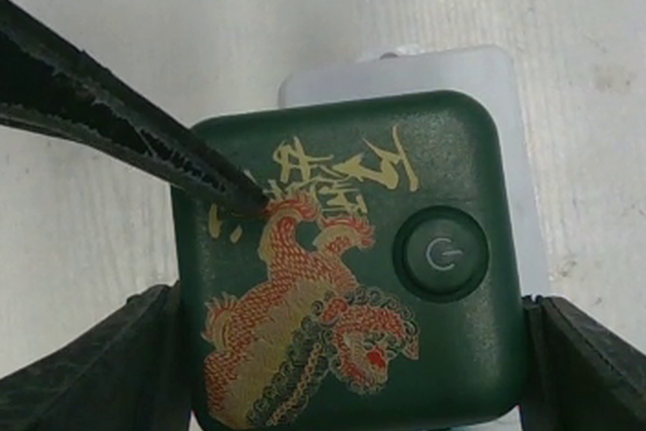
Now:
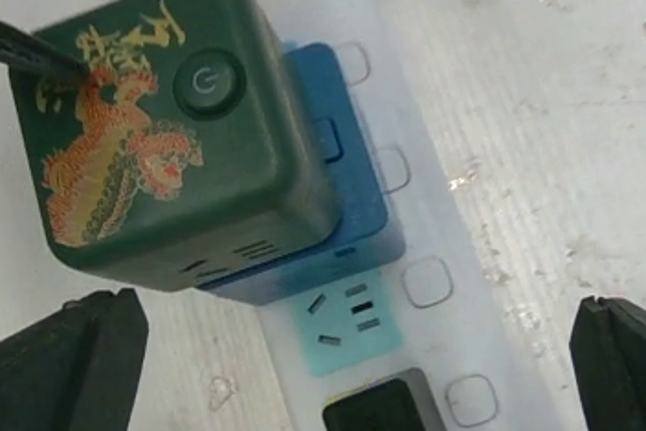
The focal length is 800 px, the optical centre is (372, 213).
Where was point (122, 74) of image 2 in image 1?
[328, 213]
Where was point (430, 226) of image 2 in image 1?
hidden
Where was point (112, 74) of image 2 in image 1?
[316, 209]
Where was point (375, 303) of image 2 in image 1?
hidden
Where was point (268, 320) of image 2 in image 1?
hidden
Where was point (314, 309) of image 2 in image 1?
hidden
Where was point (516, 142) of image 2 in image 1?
[619, 247]
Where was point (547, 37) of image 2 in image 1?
out of view
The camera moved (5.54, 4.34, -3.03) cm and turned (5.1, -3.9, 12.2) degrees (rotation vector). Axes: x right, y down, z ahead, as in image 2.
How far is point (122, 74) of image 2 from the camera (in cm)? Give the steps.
Match in image 1: (328, 213)
Lens distortion: small
With the camera's turn undone = (328, 213) rotated by (-5.1, 3.9, -12.2) degrees = (391, 287)
Disparity in x = 391 - 122 = 269 px
Pixels from centre = 391 - 372 = 19 px
Depth = (focal length * move right - pixels from centre * move ahead) / disparity = (800 * 5.54 - 19 * (-3.03)) / 269 = (4432 - (-57.57)) / 269 = 4489.57 / 269 = 16.7 cm
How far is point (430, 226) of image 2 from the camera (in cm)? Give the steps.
Match in image 1: hidden, so can't triangulate
Estimated depth ~ 27.6 cm
